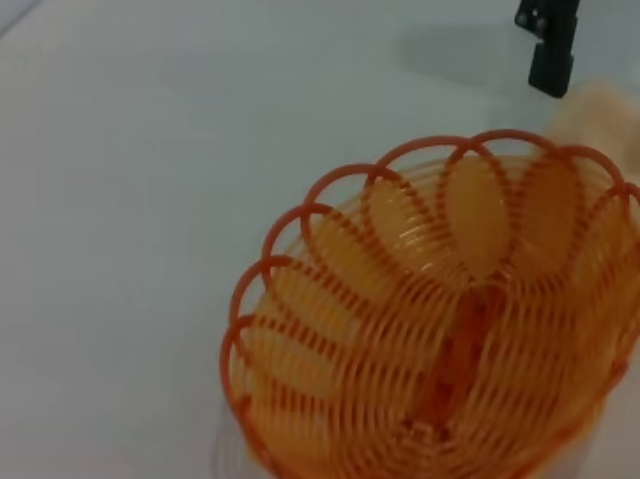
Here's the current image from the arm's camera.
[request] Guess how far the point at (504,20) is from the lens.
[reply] ~0.578 metres
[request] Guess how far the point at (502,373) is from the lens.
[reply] ~0.368 metres
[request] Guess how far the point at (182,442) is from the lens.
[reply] ~0.376 metres
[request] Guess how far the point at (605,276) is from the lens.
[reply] ~0.380 metres
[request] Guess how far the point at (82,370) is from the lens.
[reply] ~0.412 metres
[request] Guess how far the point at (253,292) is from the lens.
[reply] ~0.421 metres
